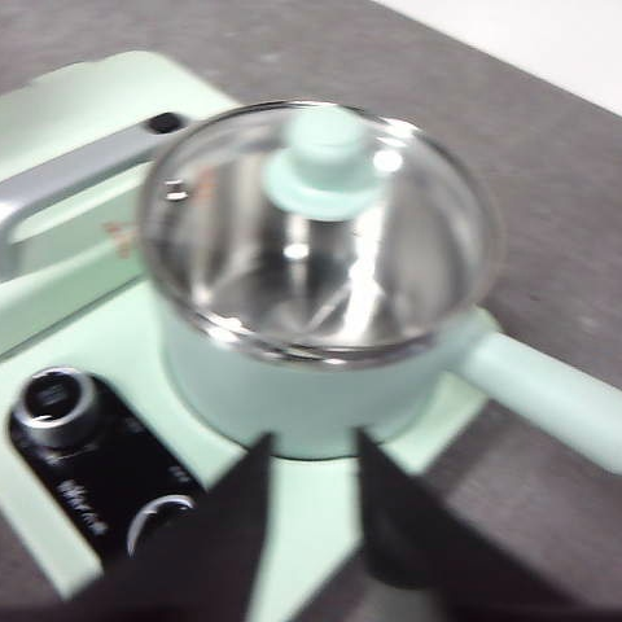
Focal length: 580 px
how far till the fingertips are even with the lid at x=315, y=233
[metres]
0.134 metres
